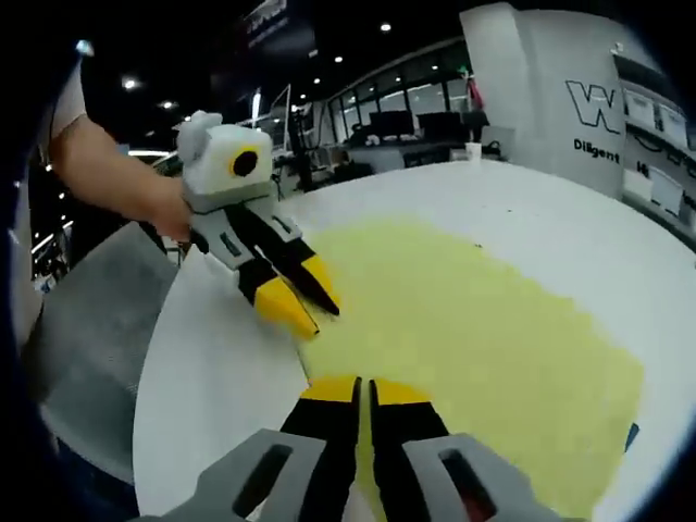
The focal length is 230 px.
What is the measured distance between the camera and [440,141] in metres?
2.157

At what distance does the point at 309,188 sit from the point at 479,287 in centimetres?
84.5

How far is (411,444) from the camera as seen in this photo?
54mm

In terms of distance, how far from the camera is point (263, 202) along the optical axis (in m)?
0.194

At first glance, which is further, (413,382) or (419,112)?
(419,112)

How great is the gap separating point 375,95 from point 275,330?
5.521m

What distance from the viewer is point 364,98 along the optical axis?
4327mm

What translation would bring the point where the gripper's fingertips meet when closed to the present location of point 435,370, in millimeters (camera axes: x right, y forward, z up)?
(38, 8, -9)

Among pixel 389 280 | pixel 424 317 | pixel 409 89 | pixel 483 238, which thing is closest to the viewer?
pixel 424 317

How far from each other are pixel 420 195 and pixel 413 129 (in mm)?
2806

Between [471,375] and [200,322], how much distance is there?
0.273m

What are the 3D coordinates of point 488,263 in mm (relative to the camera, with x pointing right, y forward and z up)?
(138, 220, 9)

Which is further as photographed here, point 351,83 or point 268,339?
point 351,83

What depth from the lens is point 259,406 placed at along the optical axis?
0.130 meters

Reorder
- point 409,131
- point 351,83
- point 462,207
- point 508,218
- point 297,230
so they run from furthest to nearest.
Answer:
point 351,83, point 409,131, point 462,207, point 508,218, point 297,230

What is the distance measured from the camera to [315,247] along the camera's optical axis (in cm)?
31.5

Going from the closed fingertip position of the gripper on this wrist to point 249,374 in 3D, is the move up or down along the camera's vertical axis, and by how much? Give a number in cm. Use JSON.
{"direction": "down", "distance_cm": 2.6}

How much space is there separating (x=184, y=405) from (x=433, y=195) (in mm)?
518

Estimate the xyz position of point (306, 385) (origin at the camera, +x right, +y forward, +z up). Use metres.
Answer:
(-0.038, 0.143, -0.079)

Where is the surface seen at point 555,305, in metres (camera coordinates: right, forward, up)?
(0.175, 0.150, -0.030)

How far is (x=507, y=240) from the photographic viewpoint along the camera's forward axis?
0.846 feet

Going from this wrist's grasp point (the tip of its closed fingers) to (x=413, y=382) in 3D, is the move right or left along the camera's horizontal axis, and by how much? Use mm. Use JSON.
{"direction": "right", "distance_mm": 23}

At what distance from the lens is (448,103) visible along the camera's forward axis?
2.793 metres

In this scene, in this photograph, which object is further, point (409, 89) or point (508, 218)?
point (409, 89)

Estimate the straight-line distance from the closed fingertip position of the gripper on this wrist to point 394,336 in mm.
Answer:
41

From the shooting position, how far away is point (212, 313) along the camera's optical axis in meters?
0.228

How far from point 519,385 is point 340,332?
5.45 inches
